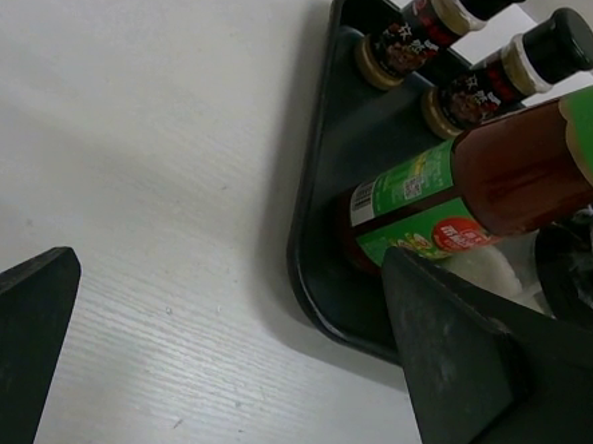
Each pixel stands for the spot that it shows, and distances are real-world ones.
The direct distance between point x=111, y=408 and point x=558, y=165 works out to 8 in.
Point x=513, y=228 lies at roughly 9 in from the camera.
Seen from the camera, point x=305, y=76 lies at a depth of 13 in.
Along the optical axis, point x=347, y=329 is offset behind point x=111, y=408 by 2 in.
